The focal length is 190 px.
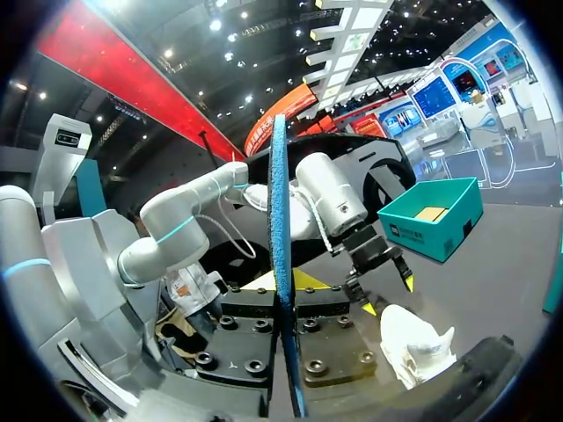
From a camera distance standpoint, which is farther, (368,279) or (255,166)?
(255,166)

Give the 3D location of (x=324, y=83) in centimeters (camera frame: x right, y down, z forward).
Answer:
(147.2, -454.7, 599.9)

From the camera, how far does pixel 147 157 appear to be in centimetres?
534.9

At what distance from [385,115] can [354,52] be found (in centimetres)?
278.4

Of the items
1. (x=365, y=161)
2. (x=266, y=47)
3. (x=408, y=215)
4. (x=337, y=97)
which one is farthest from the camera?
(x=337, y=97)

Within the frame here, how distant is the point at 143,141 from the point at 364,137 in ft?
21.117

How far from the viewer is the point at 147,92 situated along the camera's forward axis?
11.351 ft

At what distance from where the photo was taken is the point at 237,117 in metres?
6.222

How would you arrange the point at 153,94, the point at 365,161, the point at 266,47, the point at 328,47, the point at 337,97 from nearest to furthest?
the point at 365,161 → the point at 153,94 → the point at 266,47 → the point at 328,47 → the point at 337,97

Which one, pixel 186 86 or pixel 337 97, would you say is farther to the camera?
pixel 337 97

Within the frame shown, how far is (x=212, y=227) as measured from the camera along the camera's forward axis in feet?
8.717

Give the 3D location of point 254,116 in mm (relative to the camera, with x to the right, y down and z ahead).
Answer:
(-1165, -3252, 6447)

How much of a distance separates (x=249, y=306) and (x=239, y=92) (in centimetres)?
662.0

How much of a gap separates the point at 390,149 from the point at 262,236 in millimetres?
2489

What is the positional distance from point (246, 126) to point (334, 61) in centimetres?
418.5

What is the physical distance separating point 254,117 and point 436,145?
648.6cm

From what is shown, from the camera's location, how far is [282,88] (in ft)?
19.565

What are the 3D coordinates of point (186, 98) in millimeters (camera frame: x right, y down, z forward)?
(-3044, -3236, 4517)

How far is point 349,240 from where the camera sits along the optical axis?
0.345m

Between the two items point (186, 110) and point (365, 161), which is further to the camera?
point (186, 110)

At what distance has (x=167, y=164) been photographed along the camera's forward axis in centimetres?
558.7

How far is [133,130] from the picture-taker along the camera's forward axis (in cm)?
407.7

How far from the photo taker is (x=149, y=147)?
501.7 cm
